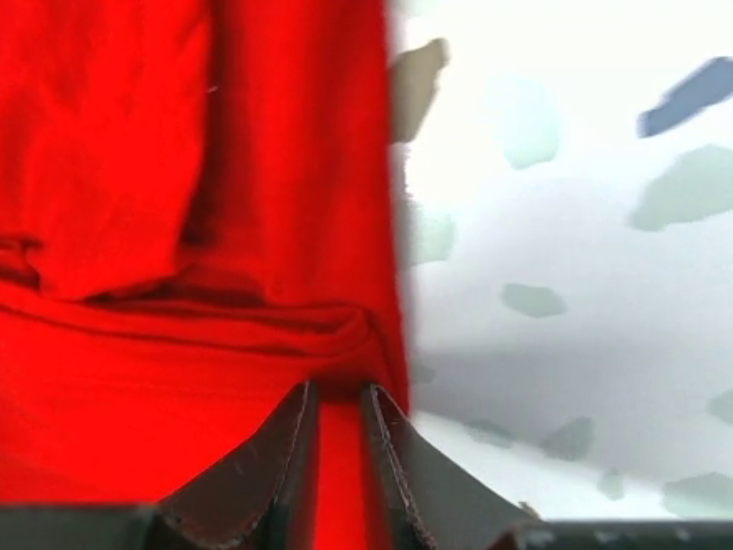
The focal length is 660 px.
Range to point 115,12?
[a] 14.3 inches
[b] 3.1 inches
[c] 5.2 inches
[d] 8.6 inches
[c]
Say how far point 77,434 is from point 115,12.
[a] 1.3 inches
[b] 2.0 inches
[c] 3.1 inches
[d] 5.0 inches
[d]
How far is point 314,248 from me, looking through this camera?
[a] 9.6 inches
[b] 5.4 inches
[c] 17.1 inches
[d] 3.0 inches
[b]
What distance is point 145,118 from the camera at?
[a] 2.6 inches
[b] 5.5 inches
[b]
Is the gap between the camera and point 496,306 smaller than 10 inches?
[a] No
[b] Yes
[b]
Would you say point 77,434 sits under 3 inches away from the camera?
[a] No
[b] Yes
[a]
